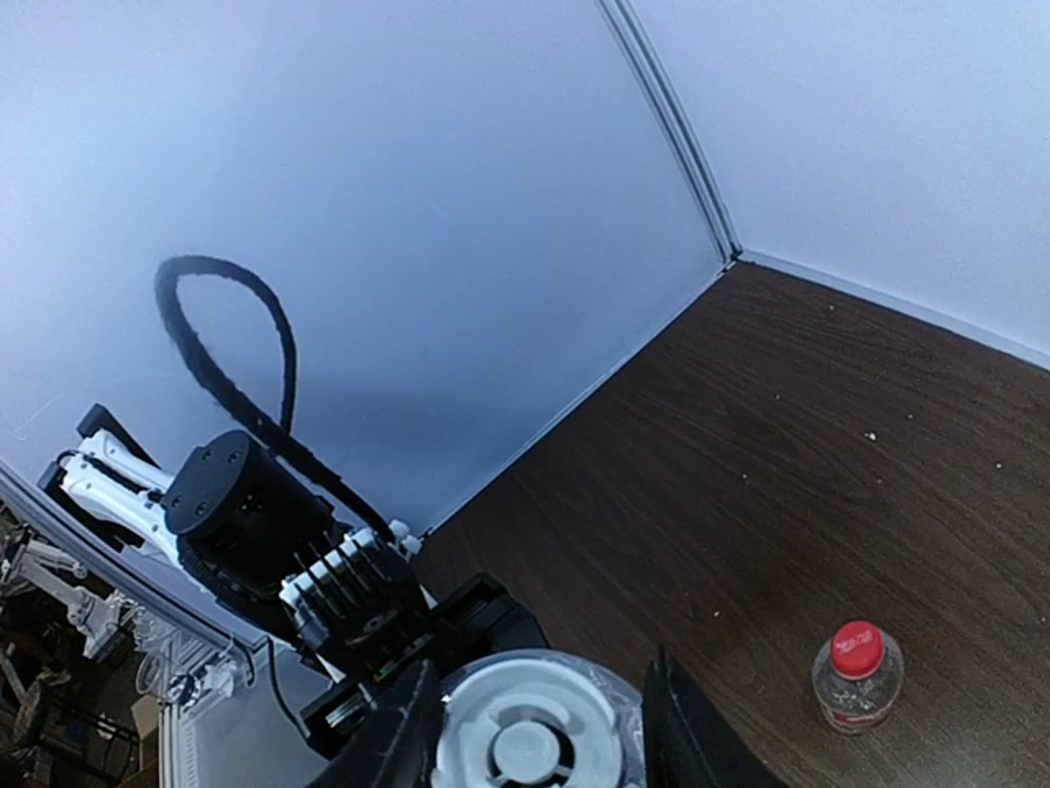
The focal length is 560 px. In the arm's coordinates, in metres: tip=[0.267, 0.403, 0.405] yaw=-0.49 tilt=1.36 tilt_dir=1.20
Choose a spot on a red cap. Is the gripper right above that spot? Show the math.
Red cap: at (858, 641)
Where the gripper would land: (542, 688)
Offset right in the picture ≈ 0.074 m
Offset up in the picture ≈ 0.072 m
Picture right, in the arm's axes = (cos(yaw), sin(yaw)) = (cos(-0.49), sin(-0.49)) = (0.882, -0.471)
Picture up, in the arm's axes = (-sin(yaw), cos(yaw)) = (0.471, 0.882)
Move = offset right × picture right + offset up × picture up = 0.074 × (0.882, -0.471) + 0.072 × (0.471, 0.882) = (0.099, 0.029) m
New position = tip + move = (0.267, 0.403) + (0.099, 0.029) = (0.366, 0.432) m
Distance to move = √(0.099² + 0.029²) = 0.103 m
Lined up (within 0.02 m)? 0.103 ≥ 0.02, so no
